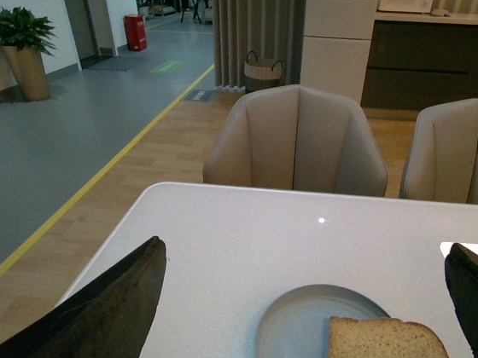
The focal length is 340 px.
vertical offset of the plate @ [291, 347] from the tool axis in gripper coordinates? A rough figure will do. Down by 13 inches
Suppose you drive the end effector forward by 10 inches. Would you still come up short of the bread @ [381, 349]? Nope
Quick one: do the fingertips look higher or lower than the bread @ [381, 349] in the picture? Higher
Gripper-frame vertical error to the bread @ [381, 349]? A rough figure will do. Down by 12 inches
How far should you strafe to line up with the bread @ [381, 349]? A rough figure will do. Right by 5 inches
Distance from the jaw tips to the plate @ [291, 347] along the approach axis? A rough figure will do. 8 inches
